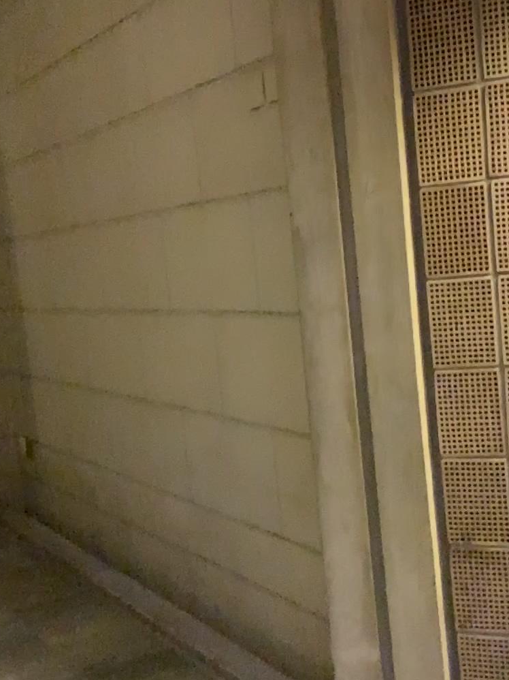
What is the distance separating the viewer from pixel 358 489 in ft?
10.3

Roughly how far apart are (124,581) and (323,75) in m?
2.72

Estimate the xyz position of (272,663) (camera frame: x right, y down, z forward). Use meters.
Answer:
(0.06, 1.16, 3.89)

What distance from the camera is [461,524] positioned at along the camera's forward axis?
120 inches

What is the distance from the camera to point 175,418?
448 cm

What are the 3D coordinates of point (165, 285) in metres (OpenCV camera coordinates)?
(-0.36, -0.22, 4.40)

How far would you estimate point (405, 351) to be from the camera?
3018 millimetres

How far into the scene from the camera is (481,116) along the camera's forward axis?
289 centimetres

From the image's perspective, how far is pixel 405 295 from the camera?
3.01 m

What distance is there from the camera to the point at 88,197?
197 inches

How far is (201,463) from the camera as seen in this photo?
431 cm

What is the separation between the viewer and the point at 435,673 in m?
3.10

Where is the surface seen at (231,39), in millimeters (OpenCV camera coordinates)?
(-76, -1001, 3653)
